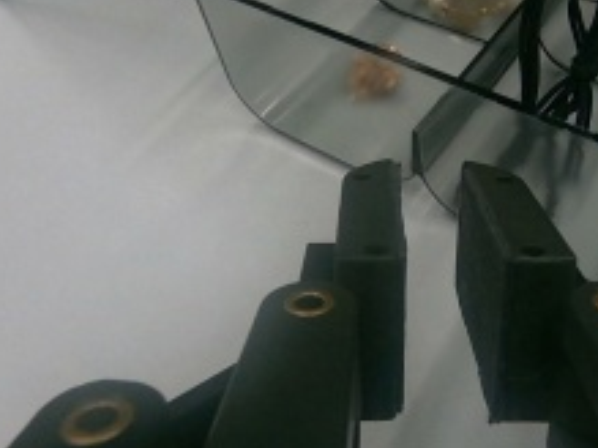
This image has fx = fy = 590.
**Question:** From where this photo was taken, how far away is pixel 102,323? Round it.
**Answer:** 6 inches.

**Question:** Of pixel 61,1 and pixel 181,372, is the latter farther from the camera? Return a boolean.
**Answer:** False

**Question:** How far away from the viewer does pixel 249,36 sit? Round it.
**Answer:** 6 inches.

**Question:** Which object lies further away from the lens, pixel 72,271 or pixel 511,318?
**Answer:** Pixel 72,271.

**Question:** the depth at pixel 75,228? Round it.
**Answer:** 6 inches.

**Question:** How far from pixel 61,1 is pixel 75,228? Round it.
**Answer:** 4 inches.

**Question:** What distance separates pixel 249,36 from pixel 72,271? Round it.
**Answer:** 3 inches.

